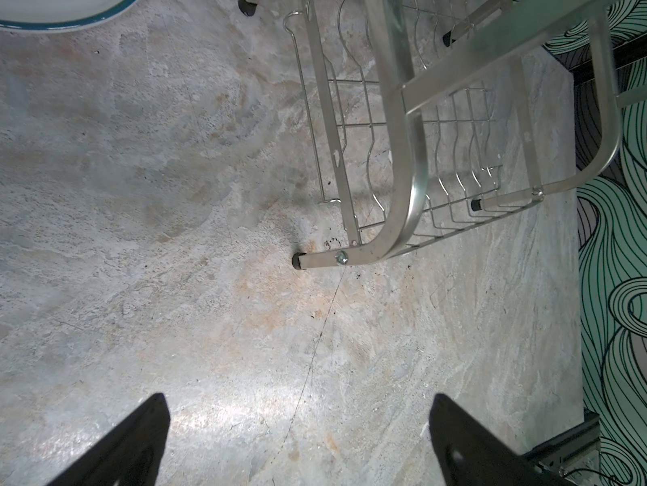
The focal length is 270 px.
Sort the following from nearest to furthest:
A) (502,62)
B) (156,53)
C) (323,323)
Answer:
(502,62) → (156,53) → (323,323)

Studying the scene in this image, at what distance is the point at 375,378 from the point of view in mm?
308

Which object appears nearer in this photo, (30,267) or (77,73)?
(30,267)

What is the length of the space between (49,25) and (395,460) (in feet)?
1.53

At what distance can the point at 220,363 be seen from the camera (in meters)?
0.22

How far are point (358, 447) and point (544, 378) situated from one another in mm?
425

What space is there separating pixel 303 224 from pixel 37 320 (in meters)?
0.21

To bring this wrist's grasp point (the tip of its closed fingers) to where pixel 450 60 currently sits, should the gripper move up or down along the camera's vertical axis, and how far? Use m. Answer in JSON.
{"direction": "up", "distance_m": 0.118}

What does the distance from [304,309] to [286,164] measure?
0.13 meters

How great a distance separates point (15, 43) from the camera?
0.16m

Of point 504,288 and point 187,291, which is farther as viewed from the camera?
point 504,288

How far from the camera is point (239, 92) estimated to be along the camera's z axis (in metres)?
0.24

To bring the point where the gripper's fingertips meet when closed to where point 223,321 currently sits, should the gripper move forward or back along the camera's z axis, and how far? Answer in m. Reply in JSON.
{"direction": "forward", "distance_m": 0.129}

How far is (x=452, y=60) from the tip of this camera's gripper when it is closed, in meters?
0.13

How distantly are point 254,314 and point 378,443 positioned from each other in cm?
20.5

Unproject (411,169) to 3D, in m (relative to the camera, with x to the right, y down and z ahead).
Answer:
(0.040, -0.032, 0.133)

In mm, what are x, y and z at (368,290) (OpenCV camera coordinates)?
(49, 51, 311)

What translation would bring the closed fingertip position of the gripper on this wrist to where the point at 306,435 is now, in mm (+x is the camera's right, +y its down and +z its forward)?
(-8, 120, 165)

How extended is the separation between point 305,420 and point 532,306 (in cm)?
46.4

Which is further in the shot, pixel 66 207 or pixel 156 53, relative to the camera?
pixel 156 53

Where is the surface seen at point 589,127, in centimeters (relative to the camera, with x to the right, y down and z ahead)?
(61.5, -25.1, 70.4)

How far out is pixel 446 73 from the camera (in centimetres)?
11.3

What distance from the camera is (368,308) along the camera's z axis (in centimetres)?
31.0

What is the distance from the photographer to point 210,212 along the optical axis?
0.22 meters

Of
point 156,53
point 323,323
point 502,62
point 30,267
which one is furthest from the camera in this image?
point 323,323

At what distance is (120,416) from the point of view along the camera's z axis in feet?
0.58

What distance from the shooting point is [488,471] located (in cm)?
6.9
